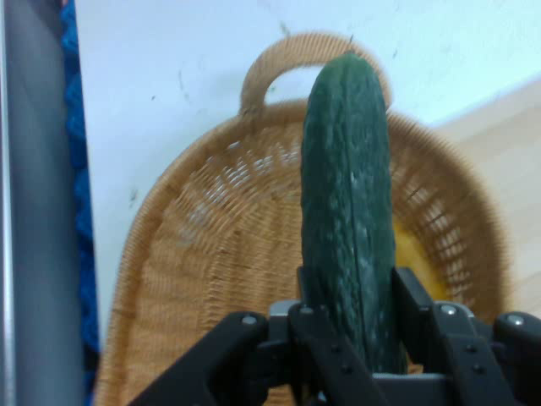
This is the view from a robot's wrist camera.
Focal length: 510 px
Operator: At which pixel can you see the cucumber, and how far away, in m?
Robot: column 348, row 195, 0.166 meters
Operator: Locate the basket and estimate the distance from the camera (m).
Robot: column 202, row 279, 0.415 meters
